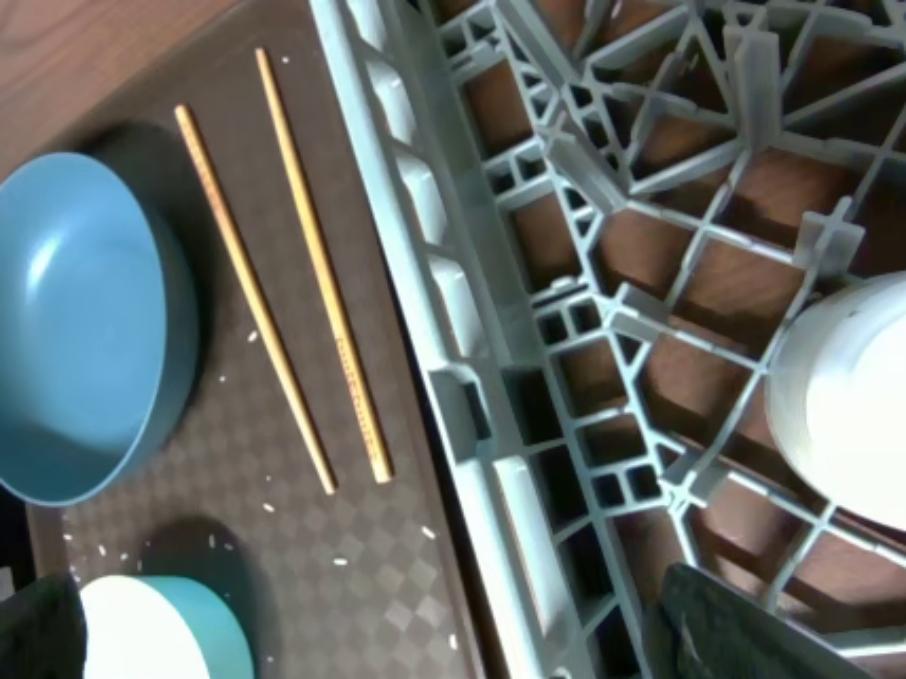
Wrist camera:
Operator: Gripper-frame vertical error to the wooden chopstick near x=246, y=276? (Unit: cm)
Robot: 3.3 cm down.
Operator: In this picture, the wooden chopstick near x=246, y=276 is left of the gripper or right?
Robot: Left.
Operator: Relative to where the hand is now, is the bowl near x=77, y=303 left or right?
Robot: Left.
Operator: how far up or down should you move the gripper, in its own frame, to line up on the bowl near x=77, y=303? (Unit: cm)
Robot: 7.0 cm down.
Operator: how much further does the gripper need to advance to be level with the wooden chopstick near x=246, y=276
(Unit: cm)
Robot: 28.7 cm.
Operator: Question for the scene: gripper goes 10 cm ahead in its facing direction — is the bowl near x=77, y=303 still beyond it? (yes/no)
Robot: Yes.
